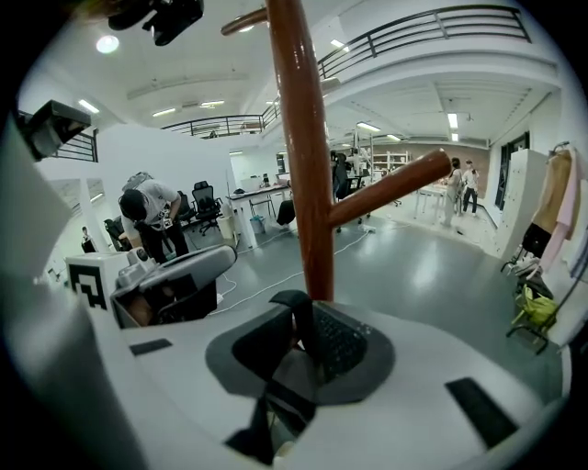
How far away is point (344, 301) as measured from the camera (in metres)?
1.055

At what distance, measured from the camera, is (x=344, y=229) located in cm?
239.9

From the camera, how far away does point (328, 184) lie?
9.9 cm

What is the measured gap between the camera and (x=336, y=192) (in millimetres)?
2238

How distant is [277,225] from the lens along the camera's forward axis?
114.90 inches

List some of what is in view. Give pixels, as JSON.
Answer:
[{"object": "black woven backpack strap", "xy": [300, 324]}]

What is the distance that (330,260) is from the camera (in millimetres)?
116

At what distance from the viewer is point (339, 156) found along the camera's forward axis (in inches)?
84.18
